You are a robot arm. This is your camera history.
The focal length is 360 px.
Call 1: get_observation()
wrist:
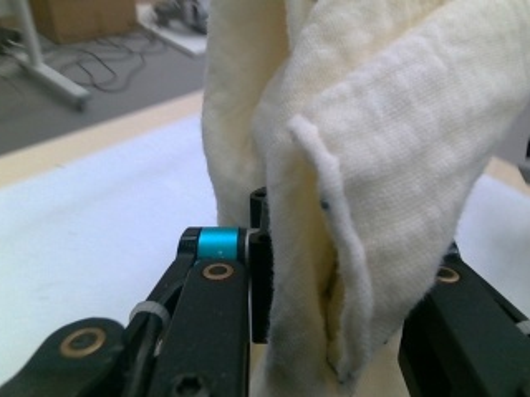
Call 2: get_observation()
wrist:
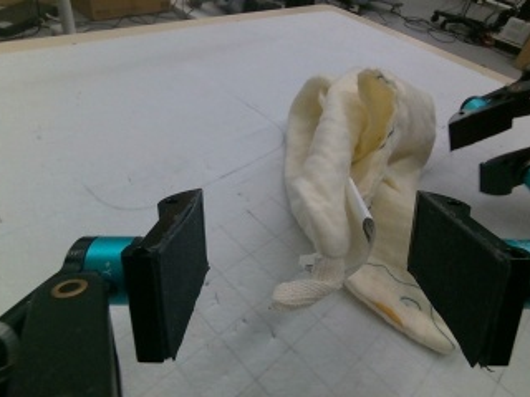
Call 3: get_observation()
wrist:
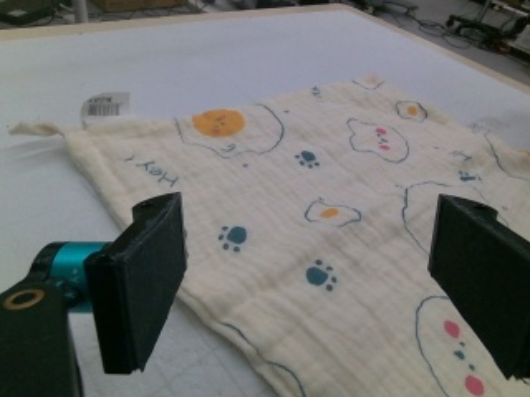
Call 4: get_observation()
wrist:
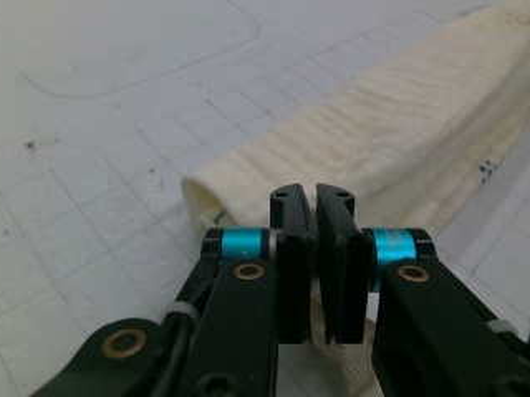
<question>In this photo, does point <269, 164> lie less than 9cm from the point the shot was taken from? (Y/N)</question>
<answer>N</answer>
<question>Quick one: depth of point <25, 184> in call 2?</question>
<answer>about 20.1cm</answer>
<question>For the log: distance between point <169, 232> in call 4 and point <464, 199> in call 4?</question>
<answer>about 13.2cm</answer>
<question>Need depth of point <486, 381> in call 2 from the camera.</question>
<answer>about 15.3cm</answer>
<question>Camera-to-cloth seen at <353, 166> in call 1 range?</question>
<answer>about 5.8cm</answer>
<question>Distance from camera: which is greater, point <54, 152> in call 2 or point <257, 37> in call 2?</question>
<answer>point <257, 37> in call 2</answer>
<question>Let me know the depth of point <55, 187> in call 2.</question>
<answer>about 20.2cm</answer>
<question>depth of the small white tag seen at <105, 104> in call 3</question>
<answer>about 25.0cm</answer>
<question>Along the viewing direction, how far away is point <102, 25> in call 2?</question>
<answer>about 204.8cm</answer>
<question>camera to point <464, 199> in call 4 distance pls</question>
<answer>about 16.4cm</answer>
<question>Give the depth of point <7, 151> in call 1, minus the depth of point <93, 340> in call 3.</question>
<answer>120.9cm</answer>
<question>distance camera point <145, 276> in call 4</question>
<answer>about 12.4cm</answer>
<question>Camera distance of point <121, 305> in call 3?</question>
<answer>about 6.5cm</answer>
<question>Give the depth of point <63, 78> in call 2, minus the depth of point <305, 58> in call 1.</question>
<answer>22.5cm</answer>
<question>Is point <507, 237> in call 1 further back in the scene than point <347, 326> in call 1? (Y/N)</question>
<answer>Y</answer>
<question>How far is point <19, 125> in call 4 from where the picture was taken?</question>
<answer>about 16.2cm</answer>
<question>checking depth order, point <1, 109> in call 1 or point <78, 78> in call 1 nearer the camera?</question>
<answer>point <1, 109> in call 1</answer>
